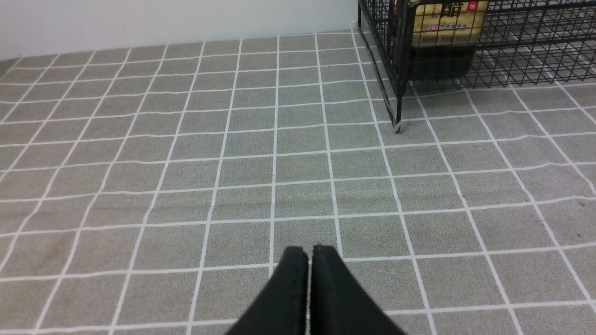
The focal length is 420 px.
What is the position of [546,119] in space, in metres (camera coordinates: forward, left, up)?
(0.389, -0.227, 0.049)

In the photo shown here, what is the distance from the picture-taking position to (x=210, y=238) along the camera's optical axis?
0.30 meters

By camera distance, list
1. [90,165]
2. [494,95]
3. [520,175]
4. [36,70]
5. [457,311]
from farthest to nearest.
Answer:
1. [36,70]
2. [494,95]
3. [90,165]
4. [520,175]
5. [457,311]

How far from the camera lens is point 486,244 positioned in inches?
11.32

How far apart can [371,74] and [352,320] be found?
0.42m

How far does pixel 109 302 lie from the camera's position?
268mm

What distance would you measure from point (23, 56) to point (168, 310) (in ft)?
1.56

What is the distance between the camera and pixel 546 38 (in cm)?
50.3

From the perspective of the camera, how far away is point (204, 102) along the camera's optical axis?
446mm

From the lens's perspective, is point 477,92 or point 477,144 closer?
point 477,144

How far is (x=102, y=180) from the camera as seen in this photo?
0.36 metres

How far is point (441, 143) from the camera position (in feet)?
1.22

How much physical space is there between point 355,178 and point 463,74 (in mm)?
172

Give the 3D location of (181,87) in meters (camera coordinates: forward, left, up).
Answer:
(0.473, 0.133, 0.096)

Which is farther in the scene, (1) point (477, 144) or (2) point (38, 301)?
(1) point (477, 144)

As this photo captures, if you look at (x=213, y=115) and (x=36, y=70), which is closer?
(x=213, y=115)

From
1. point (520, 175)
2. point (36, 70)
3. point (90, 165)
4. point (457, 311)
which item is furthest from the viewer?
point (36, 70)

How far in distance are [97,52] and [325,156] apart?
37.1 centimetres

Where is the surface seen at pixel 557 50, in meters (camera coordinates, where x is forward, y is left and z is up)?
(0.487, -0.297, 0.142)

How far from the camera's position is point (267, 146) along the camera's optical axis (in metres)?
0.38

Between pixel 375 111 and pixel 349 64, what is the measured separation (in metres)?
0.10

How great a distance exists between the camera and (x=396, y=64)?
0.38m

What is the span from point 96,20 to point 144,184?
1.000 ft
